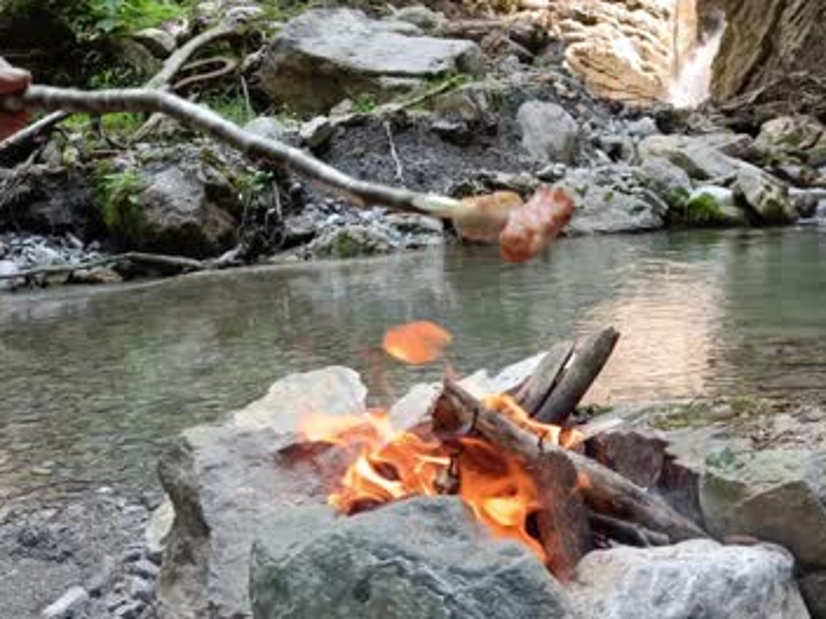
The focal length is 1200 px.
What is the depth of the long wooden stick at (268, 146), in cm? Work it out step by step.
Edges: (33, 87), (462, 207)
Physical size ≈ 33.4 cm
Size in pixels = sqrt((462 - 33)^2 + (207 - 87)^2) = 445 px
Distance from the camera = focal length * physical size / size in pixels = 1200 * 33.4 / 445 = 90.1 cm
